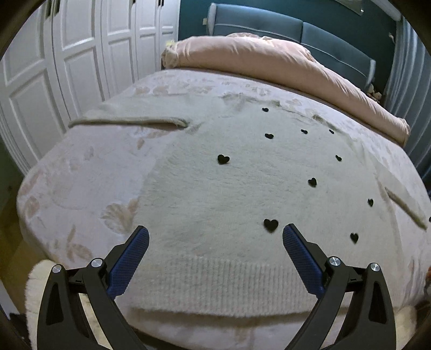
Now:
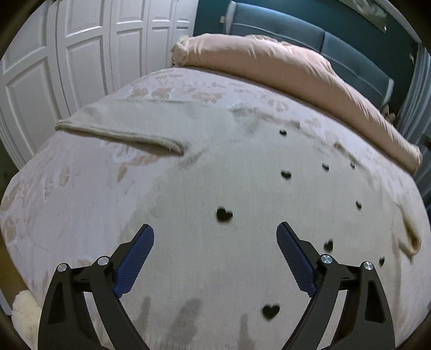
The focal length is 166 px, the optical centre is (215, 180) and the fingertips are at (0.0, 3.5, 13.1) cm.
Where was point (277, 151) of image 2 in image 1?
[261, 121]
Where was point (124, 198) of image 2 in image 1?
[144, 158]
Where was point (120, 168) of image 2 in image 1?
[138, 141]
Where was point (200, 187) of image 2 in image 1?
[203, 145]
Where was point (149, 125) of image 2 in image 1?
[157, 111]
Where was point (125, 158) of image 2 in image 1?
[141, 135]
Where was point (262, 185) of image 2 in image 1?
[250, 142]
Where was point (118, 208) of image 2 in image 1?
[141, 165]
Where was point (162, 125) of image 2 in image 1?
[167, 110]
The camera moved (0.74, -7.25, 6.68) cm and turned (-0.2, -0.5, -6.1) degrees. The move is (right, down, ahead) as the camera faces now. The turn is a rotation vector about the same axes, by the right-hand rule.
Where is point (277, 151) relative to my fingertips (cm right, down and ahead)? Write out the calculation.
In image 1: (261, 121)
Lens distortion: too large to triangulate
Depth by eye ≈ 29.9 cm
Right of the camera ≈ 11.8 cm
Down from the camera ≈ -5.6 cm
Offset = (right, down, depth) - fingertips = (11.8, -5.6, 29.9) - (0.0, 3.5, 13.1) = (11.8, -9.1, 16.8) cm
If I closed now, would that point be between the fingertips? no
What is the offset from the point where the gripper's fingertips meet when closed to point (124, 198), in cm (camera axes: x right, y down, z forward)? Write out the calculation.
In image 1: (144, 158)
Lens distortion: too large to triangulate
Depth by eye ≈ 18.4 cm
Right of the camera ≈ -11.4 cm
Down from the camera ≈ 2.2 cm
Offset = (right, down, depth) - fingertips = (-11.4, 2.2, 18.4) - (0.0, 3.5, 13.1) = (-11.4, -1.3, 5.3) cm
If I closed now, would that point be between the fingertips? no
